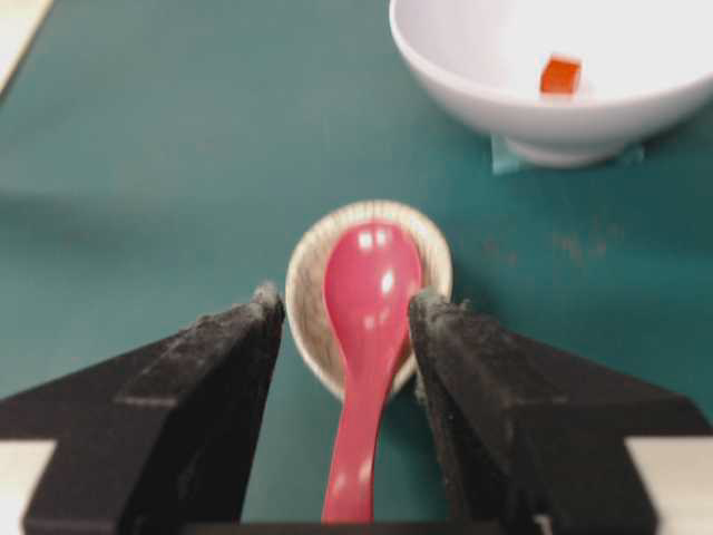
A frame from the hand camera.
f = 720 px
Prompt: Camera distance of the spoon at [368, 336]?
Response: Looking through the camera, the spoon at [368, 336] is about 10.3in away.

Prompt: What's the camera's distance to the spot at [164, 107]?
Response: The camera sees the spot at [164, 107] at a depth of 16.6in.

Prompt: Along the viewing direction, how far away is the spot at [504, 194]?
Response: The depth of the spot at [504, 194] is 12.9in.

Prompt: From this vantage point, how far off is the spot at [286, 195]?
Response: From the viewpoint of this photo, the spot at [286, 195] is 13.9in away.

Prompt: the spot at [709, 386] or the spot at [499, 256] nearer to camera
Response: Of the spot at [709, 386] and the spot at [499, 256], the one in front from the camera's view is the spot at [709, 386].

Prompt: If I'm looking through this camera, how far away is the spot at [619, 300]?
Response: The spot at [619, 300] appears at a camera distance of 11.0in.

